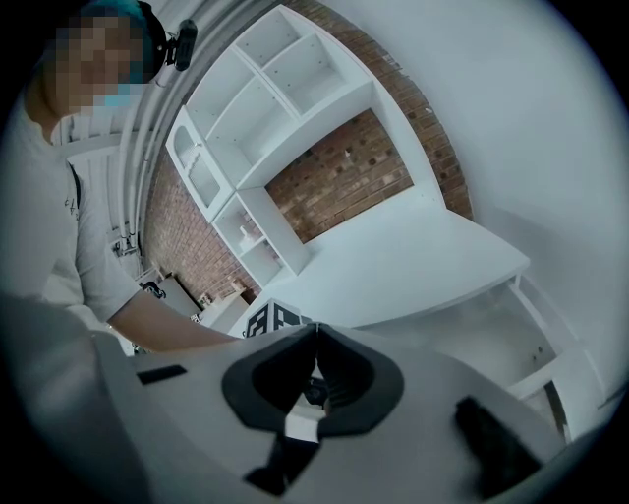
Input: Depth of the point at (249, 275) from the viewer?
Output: 131.3 centimeters.
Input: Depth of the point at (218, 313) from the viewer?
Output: 114.6 centimeters.
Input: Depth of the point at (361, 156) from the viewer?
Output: 70.6 centimeters.
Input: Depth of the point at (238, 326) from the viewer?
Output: 63.1 centimeters.
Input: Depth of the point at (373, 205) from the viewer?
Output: 80.4 centimeters.
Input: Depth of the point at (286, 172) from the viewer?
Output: 84.8 centimeters.
